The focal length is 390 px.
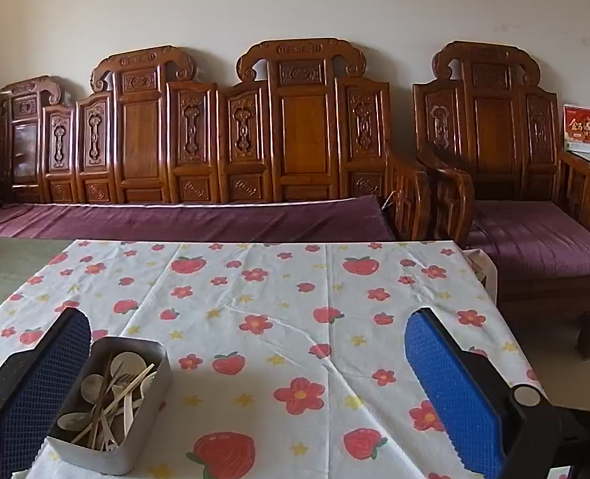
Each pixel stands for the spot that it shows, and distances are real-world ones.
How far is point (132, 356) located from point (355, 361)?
1.105 feet

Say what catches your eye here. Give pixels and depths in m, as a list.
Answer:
- tin [104, 459]: 0.351 m

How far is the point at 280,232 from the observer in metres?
1.273

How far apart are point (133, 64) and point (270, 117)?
665 mm

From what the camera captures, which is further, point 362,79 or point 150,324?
point 362,79

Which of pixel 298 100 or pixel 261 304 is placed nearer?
pixel 261 304

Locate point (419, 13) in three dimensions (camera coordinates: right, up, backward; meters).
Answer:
(0.544, 0.909, -1.356)

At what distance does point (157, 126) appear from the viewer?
1.541 metres

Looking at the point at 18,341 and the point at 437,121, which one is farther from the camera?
the point at 437,121

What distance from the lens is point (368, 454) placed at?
16.41 inches

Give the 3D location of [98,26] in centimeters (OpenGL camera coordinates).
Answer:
(-89.5, 98.3, -144.1)

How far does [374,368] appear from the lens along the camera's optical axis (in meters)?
0.558

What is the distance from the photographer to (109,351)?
0.535m

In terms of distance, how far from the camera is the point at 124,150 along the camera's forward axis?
1.575 meters

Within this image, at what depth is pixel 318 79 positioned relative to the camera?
1457mm

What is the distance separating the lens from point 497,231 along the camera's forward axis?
1149mm

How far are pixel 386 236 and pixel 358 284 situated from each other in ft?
1.543

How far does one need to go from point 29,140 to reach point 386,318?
1.884 metres
